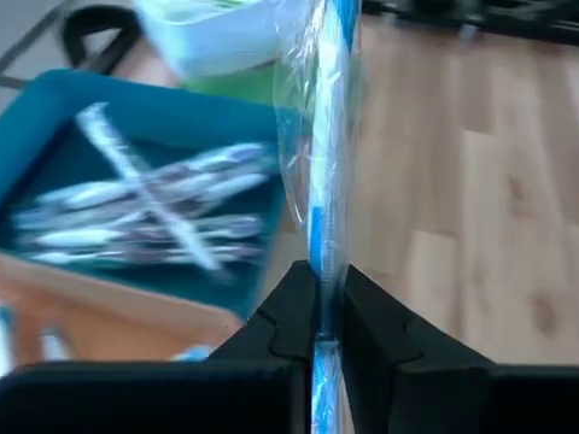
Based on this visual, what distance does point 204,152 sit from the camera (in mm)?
392

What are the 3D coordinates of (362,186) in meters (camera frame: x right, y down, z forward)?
(0.071, -0.030, 0.380)

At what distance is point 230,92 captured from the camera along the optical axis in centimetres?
43.2

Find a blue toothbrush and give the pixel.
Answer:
(327, 144)

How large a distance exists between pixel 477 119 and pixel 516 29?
197 millimetres

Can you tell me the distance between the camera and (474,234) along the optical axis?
1.158 ft

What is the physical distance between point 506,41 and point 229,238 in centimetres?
47.1

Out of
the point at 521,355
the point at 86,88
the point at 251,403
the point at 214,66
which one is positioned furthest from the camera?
the point at 214,66

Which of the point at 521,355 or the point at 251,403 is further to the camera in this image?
the point at 521,355

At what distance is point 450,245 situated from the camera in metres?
0.346

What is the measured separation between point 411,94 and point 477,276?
233mm

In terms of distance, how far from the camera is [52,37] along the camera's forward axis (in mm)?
1969

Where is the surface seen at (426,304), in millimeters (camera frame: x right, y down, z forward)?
(111, 71, 315)

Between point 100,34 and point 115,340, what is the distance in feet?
1.245

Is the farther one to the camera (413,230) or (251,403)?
(413,230)

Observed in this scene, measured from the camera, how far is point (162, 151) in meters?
0.394

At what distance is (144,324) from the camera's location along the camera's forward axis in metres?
0.284

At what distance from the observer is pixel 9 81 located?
5.822ft
